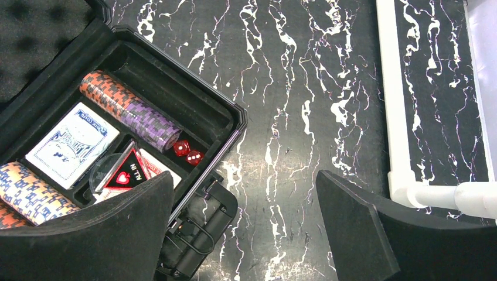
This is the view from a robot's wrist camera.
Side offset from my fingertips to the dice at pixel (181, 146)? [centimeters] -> 8.3 centimeters left
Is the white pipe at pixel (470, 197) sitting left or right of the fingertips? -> right
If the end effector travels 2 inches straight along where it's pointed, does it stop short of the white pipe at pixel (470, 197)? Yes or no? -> no
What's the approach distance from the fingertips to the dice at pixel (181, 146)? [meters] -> roughly 0.129 meters
